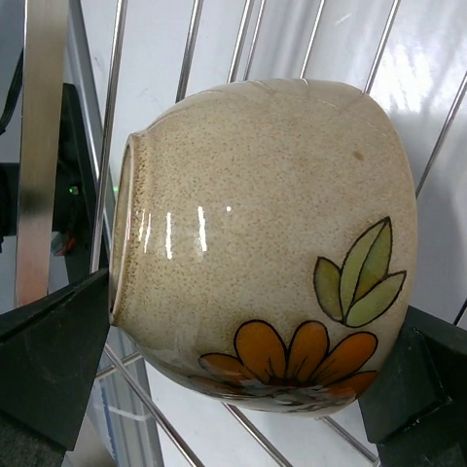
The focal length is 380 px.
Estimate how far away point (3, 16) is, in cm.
45.8
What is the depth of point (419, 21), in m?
0.145
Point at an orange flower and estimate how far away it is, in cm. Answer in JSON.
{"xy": [306, 354], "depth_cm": 8.9}
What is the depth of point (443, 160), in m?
0.145
